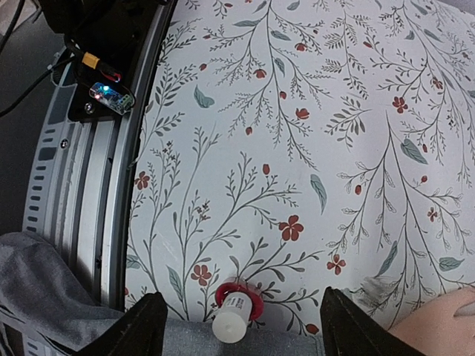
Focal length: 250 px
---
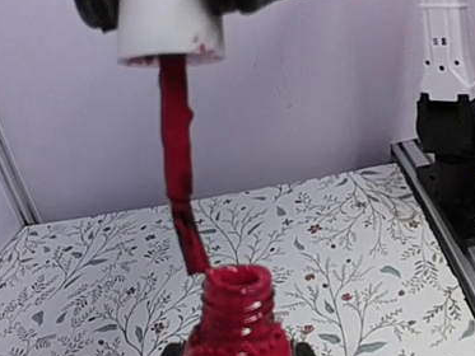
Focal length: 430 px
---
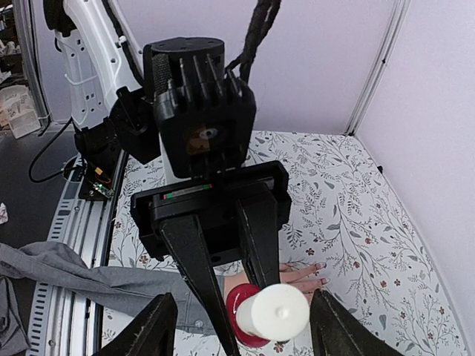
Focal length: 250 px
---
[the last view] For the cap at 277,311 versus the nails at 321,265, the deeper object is the nails.
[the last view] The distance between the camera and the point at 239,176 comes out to 15.7 cm.
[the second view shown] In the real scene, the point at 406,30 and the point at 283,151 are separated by 29.2 cm, point to point.
